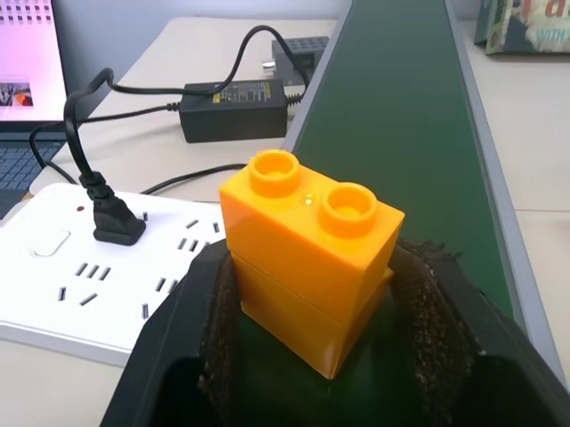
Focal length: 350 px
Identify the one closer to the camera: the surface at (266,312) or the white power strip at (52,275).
The surface at (266,312), I think.
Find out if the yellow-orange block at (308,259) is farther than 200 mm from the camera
no
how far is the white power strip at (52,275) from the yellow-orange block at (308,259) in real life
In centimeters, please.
My estimate is 15.8 cm.
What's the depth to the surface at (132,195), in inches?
Roughly 8.5 in from the viewpoint.
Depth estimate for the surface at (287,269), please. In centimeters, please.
The camera is 7.9 cm from the surface at (287,269).
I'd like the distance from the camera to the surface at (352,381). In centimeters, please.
Depth: 8.7 cm.
